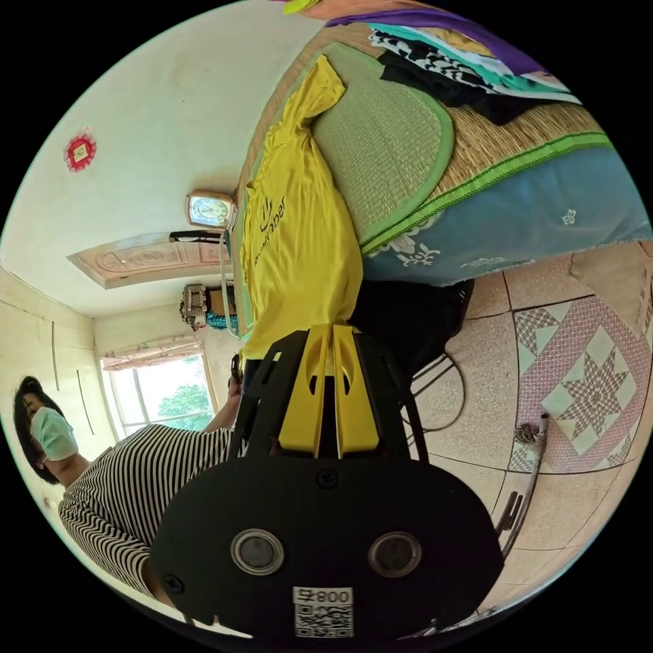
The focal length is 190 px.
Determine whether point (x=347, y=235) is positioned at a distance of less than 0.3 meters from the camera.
Yes
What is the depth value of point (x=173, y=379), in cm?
244.2 centimeters
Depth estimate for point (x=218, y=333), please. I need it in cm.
273.6 centimeters
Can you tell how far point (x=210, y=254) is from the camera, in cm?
167.5 centimeters
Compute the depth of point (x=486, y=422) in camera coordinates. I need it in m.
0.494 meters
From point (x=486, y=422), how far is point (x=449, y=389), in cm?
19.3 centimeters
